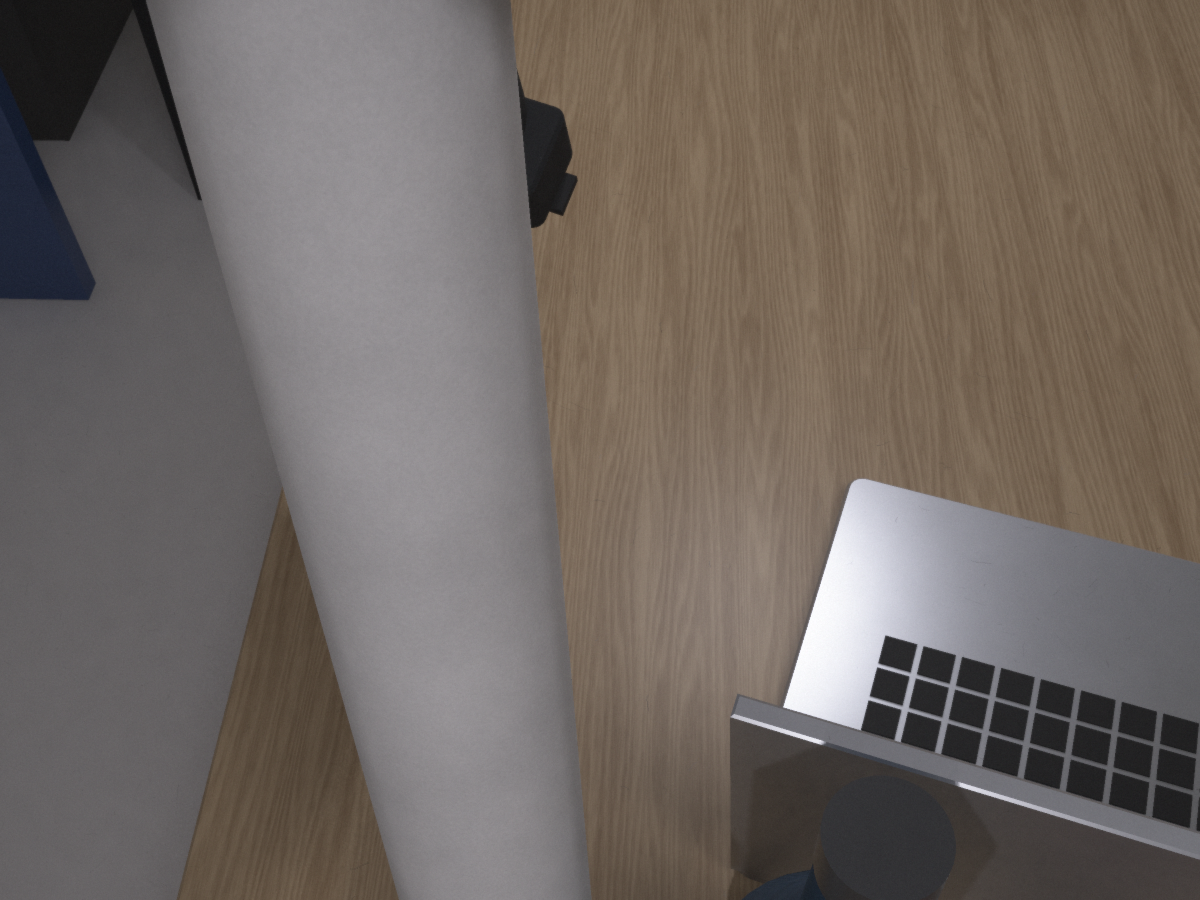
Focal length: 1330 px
- point (x=187, y=546) z distance from camera: 1846 millimeters
- more remote of point (x=1196, y=677) and point (x=181, y=92): point (x=1196, y=677)
- depth at point (x=366, y=750): 276 millimeters
- point (x=567, y=536) or point (x=1027, y=12) nearer camera: point (x=567, y=536)
- point (x=567, y=536) / point (x=1027, y=12) distance: 591 millimeters
- point (x=911, y=737) camera range: 628 millimeters
